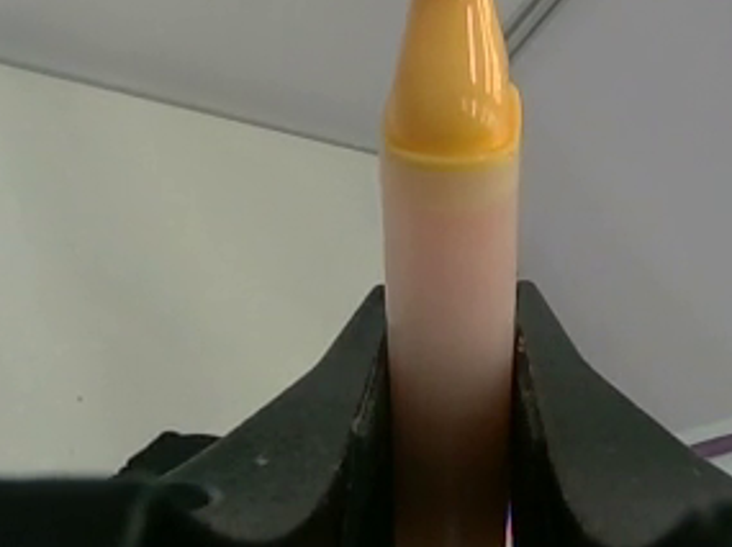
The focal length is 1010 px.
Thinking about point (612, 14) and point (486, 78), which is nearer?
point (486, 78)

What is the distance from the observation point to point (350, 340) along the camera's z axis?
0.397ft

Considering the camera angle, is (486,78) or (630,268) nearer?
(486,78)

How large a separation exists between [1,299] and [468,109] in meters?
0.655

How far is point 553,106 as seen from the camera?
3.850ft

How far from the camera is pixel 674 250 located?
106.0 cm

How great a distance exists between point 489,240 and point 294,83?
3.416 feet

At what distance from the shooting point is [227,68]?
3.448ft

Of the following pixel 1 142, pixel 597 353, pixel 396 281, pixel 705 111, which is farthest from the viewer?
pixel 597 353

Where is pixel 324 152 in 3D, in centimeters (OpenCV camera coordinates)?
(-4.5, -13.9, 115.4)

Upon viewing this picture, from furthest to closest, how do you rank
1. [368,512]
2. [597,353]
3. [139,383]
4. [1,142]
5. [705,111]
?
[597,353]
[705,111]
[1,142]
[139,383]
[368,512]

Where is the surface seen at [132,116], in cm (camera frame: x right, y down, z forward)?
(-21.7, -14.8, 95.5)

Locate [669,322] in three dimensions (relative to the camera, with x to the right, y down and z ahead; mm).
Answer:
(324, 52, 1061)

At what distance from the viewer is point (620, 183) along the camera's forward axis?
110.8 centimetres

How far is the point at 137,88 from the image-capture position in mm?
1014

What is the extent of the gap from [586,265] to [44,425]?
66.7 cm

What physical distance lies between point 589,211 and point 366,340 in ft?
3.438

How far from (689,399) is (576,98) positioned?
0.365 m

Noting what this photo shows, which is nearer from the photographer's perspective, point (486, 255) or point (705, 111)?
point (486, 255)

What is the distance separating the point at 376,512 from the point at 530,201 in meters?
1.122

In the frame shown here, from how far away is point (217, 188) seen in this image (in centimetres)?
95.9

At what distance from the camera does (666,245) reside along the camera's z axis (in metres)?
1.068

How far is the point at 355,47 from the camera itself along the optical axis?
44.04 inches
